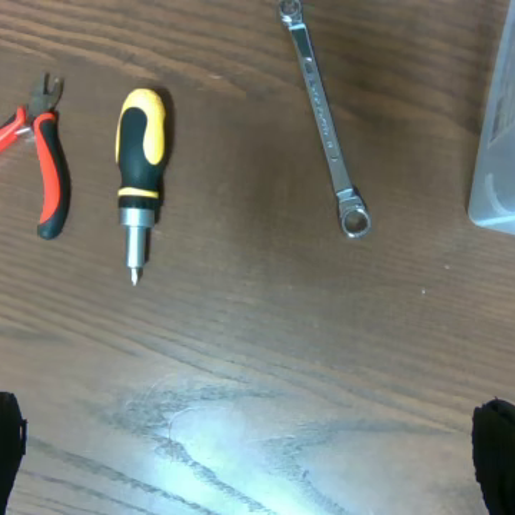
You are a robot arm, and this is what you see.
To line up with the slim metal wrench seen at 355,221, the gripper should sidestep right.
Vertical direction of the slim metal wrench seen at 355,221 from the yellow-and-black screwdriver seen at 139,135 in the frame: down
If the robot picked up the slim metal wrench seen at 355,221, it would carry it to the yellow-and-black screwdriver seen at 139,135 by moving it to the left in the frame.
